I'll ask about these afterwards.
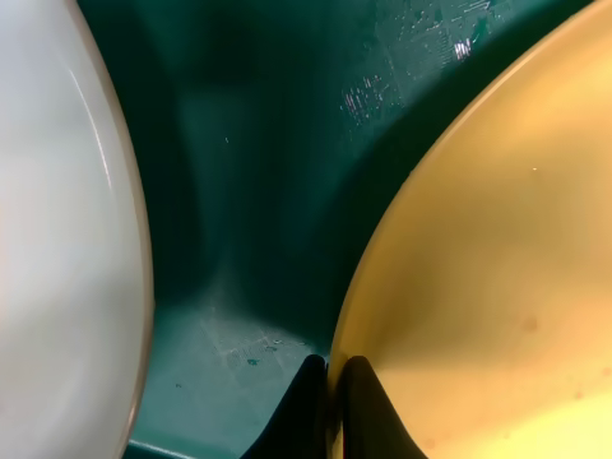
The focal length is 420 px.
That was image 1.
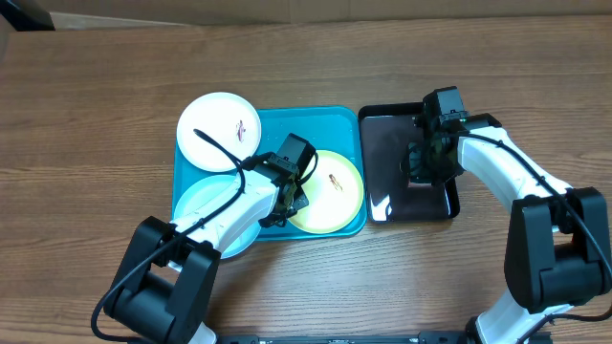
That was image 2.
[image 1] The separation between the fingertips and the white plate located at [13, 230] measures 73 mm.
